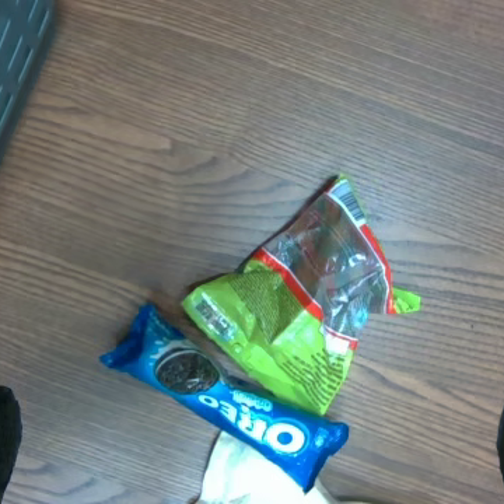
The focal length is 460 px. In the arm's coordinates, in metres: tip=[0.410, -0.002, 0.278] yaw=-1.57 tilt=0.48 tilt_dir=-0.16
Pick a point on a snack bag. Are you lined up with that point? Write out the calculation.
Snack bag: pixel (283, 312)
Spot straight below the gripper: (224, 304)
Error right in the picture ~ 0.045 m
Error up in the picture ~ -0.006 m
Picture right, in the arm's axes = (cos(yaw), sin(yaw)) = (cos(-1.57), sin(-1.57)) = (0.001, -1.000)
Picture up, in the arm's axes = (-sin(yaw), cos(yaw)) = (1.000, 0.001)
Move = error right * picture right + error up * picture up = 0.045 * (0.001, -1.000) + (-0.006) * (1.000, 0.001) = (-0.006, -0.045) m
New position = tip + move = (0.410, -0.002) + (-0.006, -0.045) = (0.404, -0.047) m
Length of the move = sqrt((-0.006)**2 + (-0.045)**2) = 0.045 m
Lined up (within 0.02 m)? 0.045 >= 0.02, so no
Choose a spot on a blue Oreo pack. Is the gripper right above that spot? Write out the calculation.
Blue Oreo pack: pixel (296, 438)
Spot straight below the gripper: (224, 304)
Error right in the picture ~ 0.055 m
Error up in the picture ~ -0.101 m
Picture right, in the arm's axes = (cos(yaw), sin(yaw)) = (cos(-1.57), sin(-1.57)) = (0.001, -1.000)
Picture up, in the arm's axes = (-sin(yaw), cos(yaw)) = (1.000, 0.001)
Move = error right * picture right + error up * picture up = 0.055 * (0.001, -1.000) + (-0.101) * (1.000, 0.001) = (-0.101, -0.055) m
New position = tip + move = (0.410, -0.002) + (-0.101, -0.055) = (0.309, -0.057) m
Length of the move = sqrt((-0.101)**2 + (-0.055)**2) = 0.115 m
Lined up (within 0.02 m)? 0.115 >= 0.02, so no
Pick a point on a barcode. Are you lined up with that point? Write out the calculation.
Barcode: pixel (342, 191)
Spot straight below the gripper: (224, 304)
Error right in the picture ~ 0.092 m
Error up in the picture ~ 0.089 m
Picture right, in the arm's axes = (cos(yaw), sin(yaw)) = (cos(-1.57), sin(-1.57)) = (0.001, -1.000)
Picture up, in the arm's axes = (-sin(yaw), cos(yaw)) = (1.000, 0.001)
Move = error right * picture right + error up * picture up = 0.092 * (0.001, -1.000) + 0.089 * (1.000, 0.001) = (0.089, -0.092) m
New position = tip + move = (0.410, -0.002) + (0.089, -0.092) = (0.499, -0.094) m
Length of the move = sqrt(0.089**2 + (-0.092)**2) = 0.128 m
Lined up (within 0.02 m)? 0.128 >= 0.02, so no
